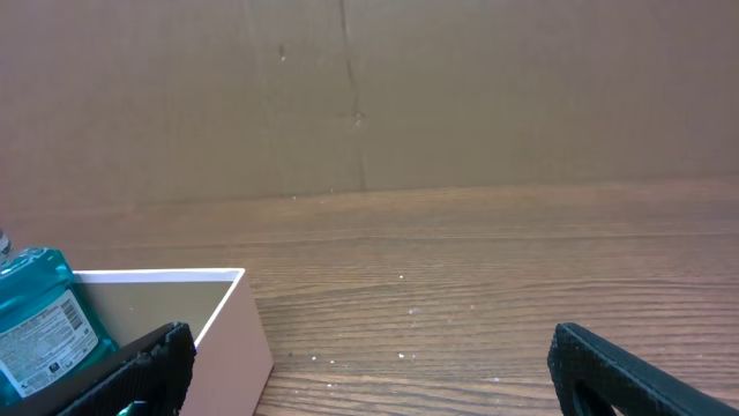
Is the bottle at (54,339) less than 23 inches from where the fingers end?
yes
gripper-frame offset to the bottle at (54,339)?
left: 9.2 inches, then down: 5.3 inches, then forward: 5.4 inches
